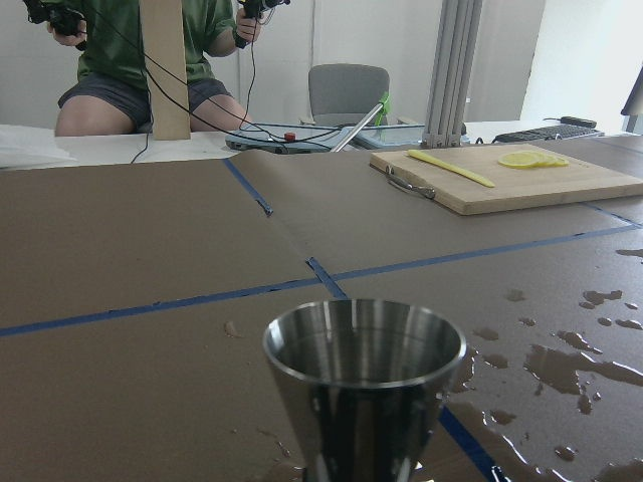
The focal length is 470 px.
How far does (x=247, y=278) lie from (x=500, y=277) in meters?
0.221

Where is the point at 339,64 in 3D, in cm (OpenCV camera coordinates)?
(8.8, -92.3, 240.9)

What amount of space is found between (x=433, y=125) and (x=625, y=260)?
430 mm

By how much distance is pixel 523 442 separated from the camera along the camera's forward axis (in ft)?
0.808

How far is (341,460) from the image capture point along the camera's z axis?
0.163m

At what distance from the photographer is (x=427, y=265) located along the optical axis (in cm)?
42.6

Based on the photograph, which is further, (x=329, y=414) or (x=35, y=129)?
(x=35, y=129)

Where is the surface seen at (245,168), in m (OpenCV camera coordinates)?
(-0.111, -0.110, 0.680)

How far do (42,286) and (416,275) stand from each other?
0.304m

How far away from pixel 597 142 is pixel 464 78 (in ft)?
1.347

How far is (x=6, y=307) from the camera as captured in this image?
0.336 meters

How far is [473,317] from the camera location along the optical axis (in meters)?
0.352

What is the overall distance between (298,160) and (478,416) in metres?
0.539

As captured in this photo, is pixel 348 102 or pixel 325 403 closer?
pixel 325 403

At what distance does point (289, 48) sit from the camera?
2.597 metres

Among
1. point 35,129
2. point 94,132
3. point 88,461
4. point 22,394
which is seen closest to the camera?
point 88,461

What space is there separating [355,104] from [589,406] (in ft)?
7.786

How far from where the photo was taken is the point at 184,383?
10.80 inches

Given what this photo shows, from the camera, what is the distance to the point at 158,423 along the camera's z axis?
0.246 meters

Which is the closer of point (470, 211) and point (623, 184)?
point (470, 211)

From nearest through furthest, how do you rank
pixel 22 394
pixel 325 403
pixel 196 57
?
pixel 325 403 → pixel 22 394 → pixel 196 57

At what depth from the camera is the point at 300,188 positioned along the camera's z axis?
61.2 centimetres

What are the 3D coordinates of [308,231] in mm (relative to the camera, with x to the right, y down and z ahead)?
(-14, -13, 484)
